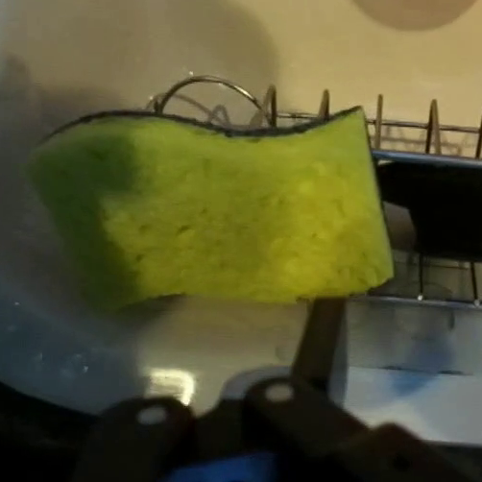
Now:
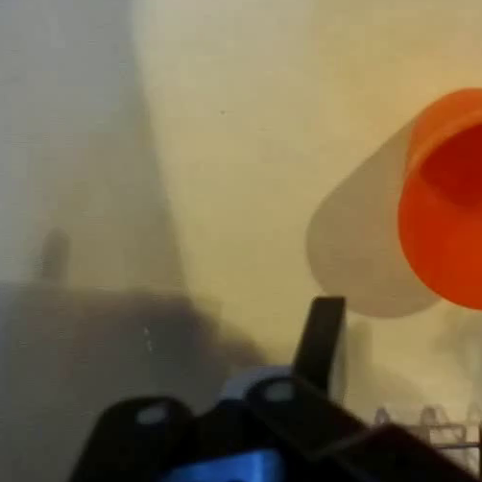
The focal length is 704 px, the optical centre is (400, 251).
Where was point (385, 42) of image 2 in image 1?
out of view
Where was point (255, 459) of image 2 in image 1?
on the gripper
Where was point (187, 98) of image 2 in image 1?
out of view
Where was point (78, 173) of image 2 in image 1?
out of view
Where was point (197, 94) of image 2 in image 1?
out of view
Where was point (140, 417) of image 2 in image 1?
on the gripper
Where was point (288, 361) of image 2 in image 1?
[304, 61]
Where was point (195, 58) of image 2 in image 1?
out of view
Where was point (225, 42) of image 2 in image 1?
out of view
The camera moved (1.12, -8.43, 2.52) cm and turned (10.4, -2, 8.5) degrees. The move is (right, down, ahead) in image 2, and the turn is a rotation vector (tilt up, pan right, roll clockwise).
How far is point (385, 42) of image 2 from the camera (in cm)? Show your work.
In image 1: out of view, so can't triangulate
Depth by eye ≈ 30.5 cm
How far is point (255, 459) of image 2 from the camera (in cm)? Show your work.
In image 1: it moves with the camera, so can't triangulate
Depth by eye ≈ 11.0 cm
